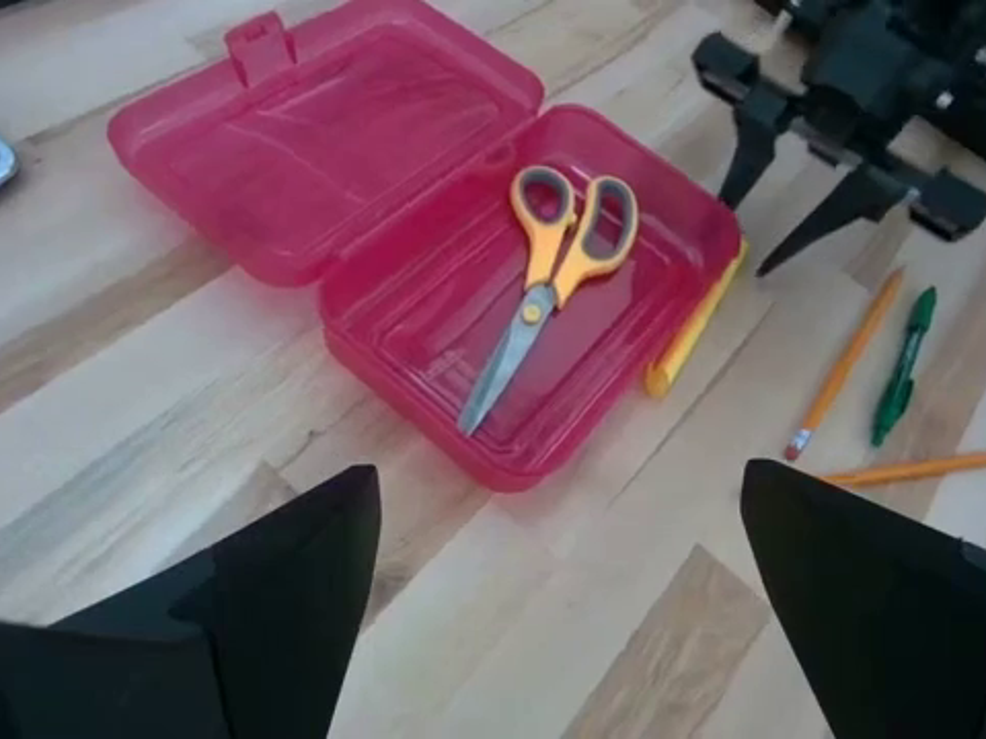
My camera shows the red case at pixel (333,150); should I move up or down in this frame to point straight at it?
Head up to aim at the red case.
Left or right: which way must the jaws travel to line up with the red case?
The answer is left.
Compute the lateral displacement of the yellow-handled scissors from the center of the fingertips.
Around 4.5cm to the right.
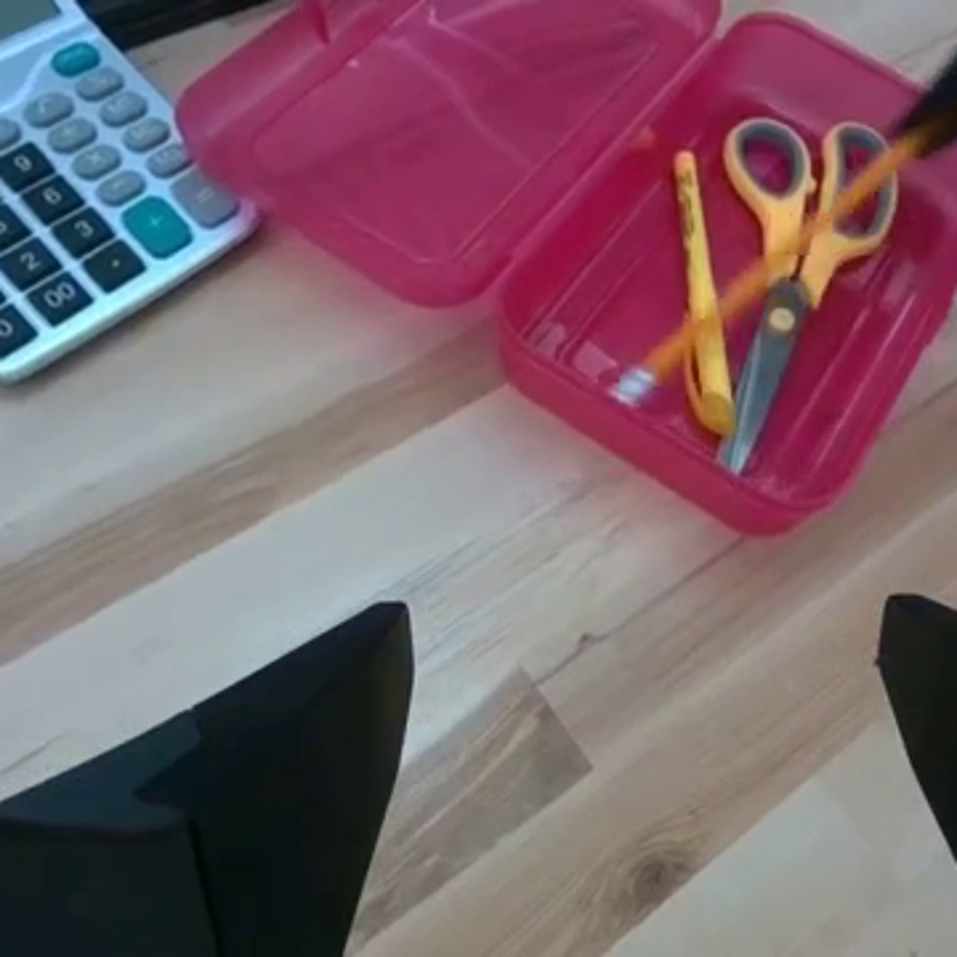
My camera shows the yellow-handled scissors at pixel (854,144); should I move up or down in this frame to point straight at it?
Head up to aim at the yellow-handled scissors at pixel (854,144).
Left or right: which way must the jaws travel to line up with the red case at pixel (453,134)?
The answer is left.
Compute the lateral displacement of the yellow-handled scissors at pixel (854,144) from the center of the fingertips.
Around 11.7cm to the right.
